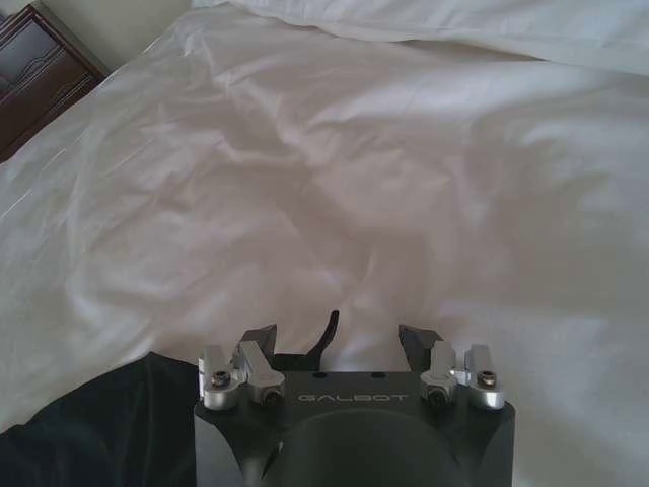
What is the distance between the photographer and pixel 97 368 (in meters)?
0.35

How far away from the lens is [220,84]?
0.59m

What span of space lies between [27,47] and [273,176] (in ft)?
8.48

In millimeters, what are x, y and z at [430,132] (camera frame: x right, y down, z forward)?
(83, -85, 296)

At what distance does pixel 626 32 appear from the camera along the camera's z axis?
0.675ft

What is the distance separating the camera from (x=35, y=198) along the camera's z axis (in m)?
0.74

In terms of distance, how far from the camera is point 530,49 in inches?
10.40

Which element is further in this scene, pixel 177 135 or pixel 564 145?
pixel 177 135

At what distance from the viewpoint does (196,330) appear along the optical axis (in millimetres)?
317

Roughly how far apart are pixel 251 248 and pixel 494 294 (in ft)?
0.67

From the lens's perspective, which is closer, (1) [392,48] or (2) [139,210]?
(1) [392,48]

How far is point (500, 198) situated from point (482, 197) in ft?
0.04

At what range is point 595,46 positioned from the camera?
22.1cm

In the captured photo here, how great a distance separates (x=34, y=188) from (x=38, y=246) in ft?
0.88

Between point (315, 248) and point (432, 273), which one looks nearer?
point (432, 273)

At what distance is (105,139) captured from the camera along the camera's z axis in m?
0.69

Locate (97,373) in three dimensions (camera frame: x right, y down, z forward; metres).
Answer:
(-0.194, 0.112, 0.346)

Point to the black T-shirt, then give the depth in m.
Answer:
(92, 427), 0.310 m
